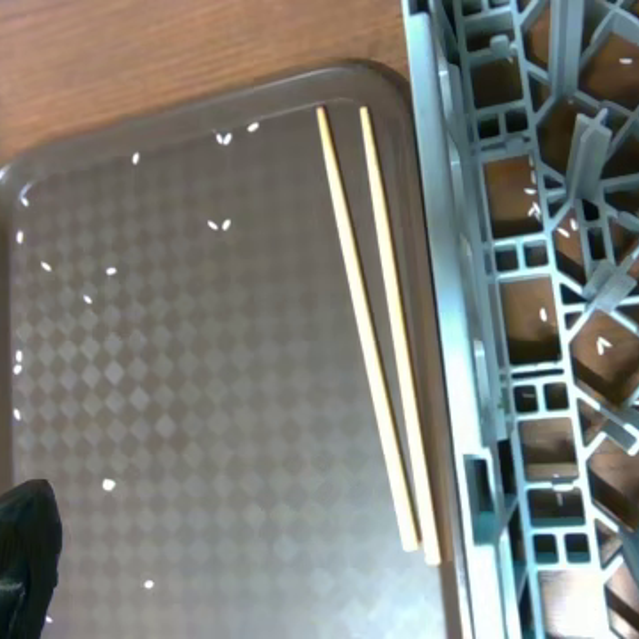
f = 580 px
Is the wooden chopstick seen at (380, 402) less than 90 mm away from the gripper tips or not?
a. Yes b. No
b.
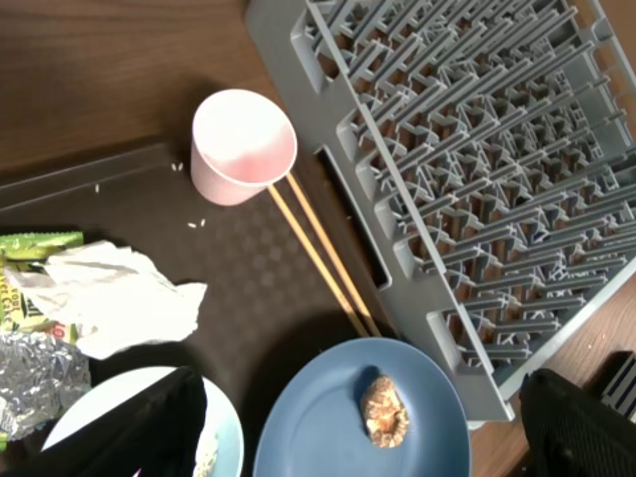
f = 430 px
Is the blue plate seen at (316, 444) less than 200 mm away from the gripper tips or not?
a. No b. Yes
a.
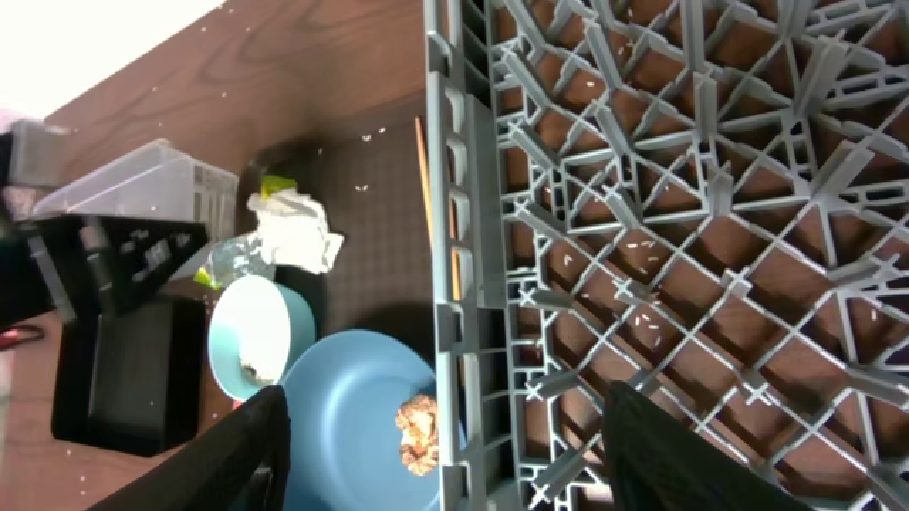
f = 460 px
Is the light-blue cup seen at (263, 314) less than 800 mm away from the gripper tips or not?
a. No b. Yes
b.
